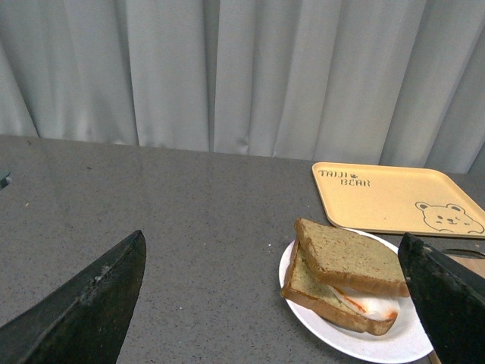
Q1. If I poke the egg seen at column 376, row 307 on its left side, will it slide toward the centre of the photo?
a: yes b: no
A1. b: no

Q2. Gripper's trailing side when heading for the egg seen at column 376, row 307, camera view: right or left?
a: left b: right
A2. a: left

